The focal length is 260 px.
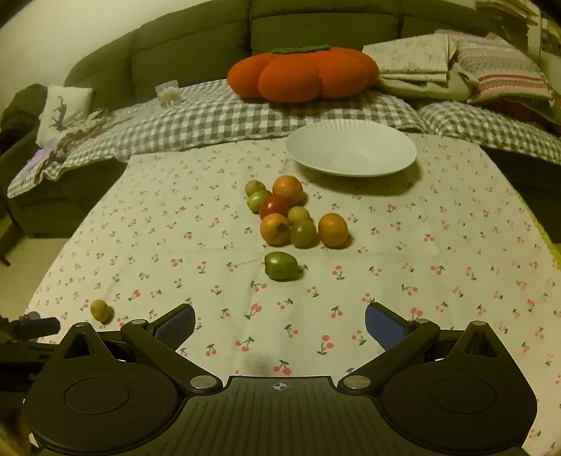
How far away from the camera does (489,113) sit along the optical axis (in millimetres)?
447

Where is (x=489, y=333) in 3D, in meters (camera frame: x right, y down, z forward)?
(0.073, 0.032, 0.067)

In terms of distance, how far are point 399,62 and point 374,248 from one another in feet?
1.99

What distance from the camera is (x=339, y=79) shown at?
439 millimetres

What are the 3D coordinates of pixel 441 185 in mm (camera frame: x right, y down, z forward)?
(249, -90, 345)

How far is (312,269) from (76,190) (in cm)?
84.4

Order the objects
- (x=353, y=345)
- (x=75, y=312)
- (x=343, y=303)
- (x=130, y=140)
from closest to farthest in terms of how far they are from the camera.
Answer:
1. (x=353, y=345)
2. (x=343, y=303)
3. (x=75, y=312)
4. (x=130, y=140)

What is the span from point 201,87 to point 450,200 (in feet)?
2.88

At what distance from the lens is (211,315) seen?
9.58 inches

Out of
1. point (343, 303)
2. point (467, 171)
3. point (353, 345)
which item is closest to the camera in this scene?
point (353, 345)

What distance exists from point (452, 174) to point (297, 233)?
299 millimetres

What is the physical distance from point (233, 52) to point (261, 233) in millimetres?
911

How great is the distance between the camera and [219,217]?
1.156 feet

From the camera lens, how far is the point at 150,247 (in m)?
0.33

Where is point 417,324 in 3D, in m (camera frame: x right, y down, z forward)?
(0.051, 0.030, 0.085)

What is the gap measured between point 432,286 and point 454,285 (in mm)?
28

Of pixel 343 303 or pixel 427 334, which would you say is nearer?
pixel 427 334

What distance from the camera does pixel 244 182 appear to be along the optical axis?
15.64 inches

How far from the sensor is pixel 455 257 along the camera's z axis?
0.25m

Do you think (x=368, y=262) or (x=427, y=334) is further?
(x=368, y=262)

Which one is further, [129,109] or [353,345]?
[129,109]

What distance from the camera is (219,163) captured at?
0.46 m

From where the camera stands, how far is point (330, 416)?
46 mm
